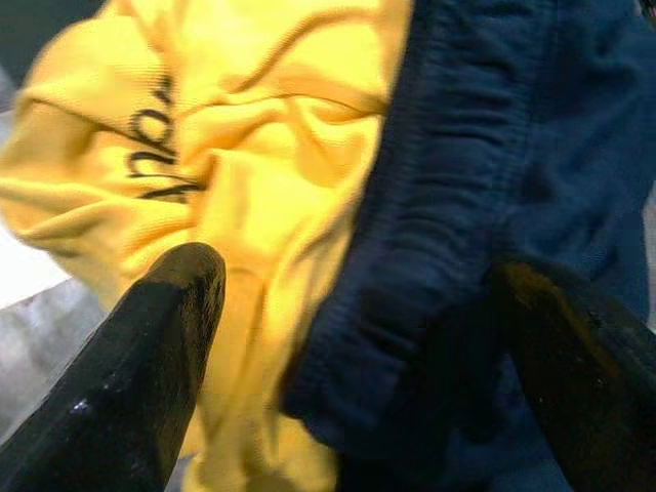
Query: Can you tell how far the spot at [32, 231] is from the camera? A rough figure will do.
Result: around 13 centimetres
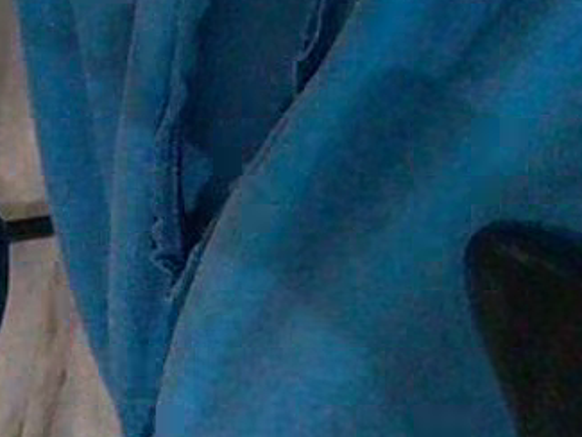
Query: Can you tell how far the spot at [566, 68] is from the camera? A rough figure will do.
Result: around 10 centimetres
